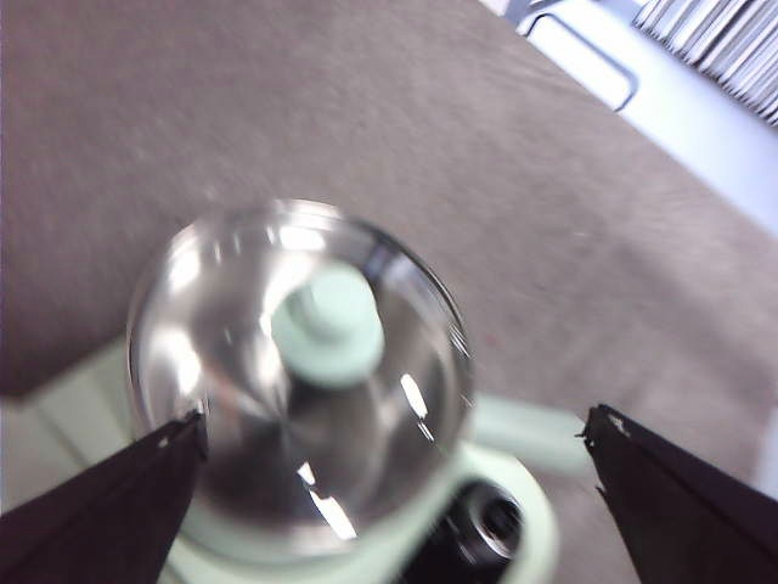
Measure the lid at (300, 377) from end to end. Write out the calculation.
Actual size ~ 16.2 cm
Edge pixels: (277, 202), (323, 552)
Size in pixels = sqrt((323 - 277)**2 + (552 - 202)**2) = 353 px
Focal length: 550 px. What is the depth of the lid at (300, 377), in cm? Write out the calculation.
Distance from the camera = focal length * actual size / size in pixels = 550 * 16.2 / 353 = 25.2 cm
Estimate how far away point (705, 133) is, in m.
2.669
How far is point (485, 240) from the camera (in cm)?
54.2
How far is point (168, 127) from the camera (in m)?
0.484
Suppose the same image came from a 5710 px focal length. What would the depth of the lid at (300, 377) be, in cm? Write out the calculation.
Distance from the camera = focal length * actual size / size in pixels = 5710 * 16.2 / 353 = 262.0 cm
